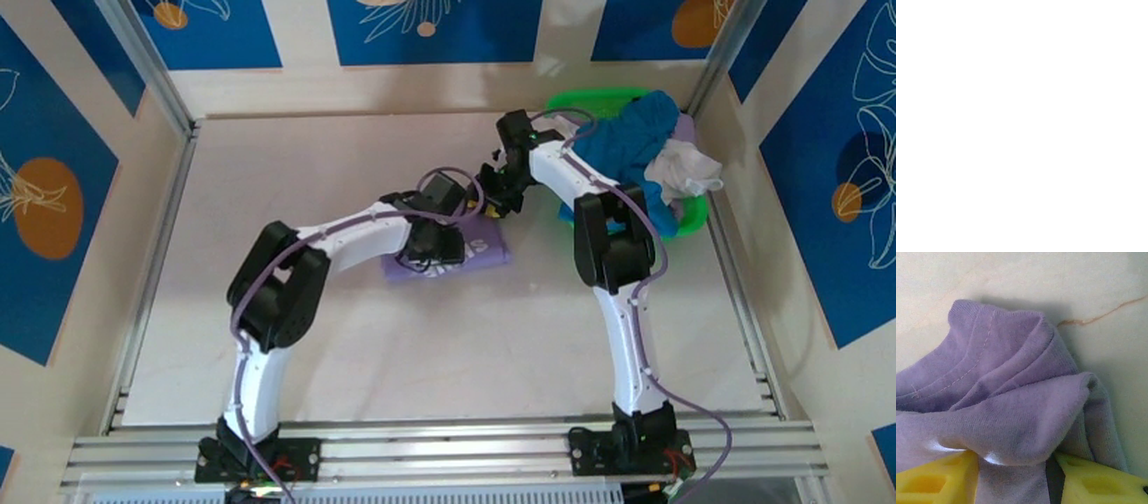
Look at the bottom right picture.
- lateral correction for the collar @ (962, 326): Left
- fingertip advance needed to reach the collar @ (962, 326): 18 mm
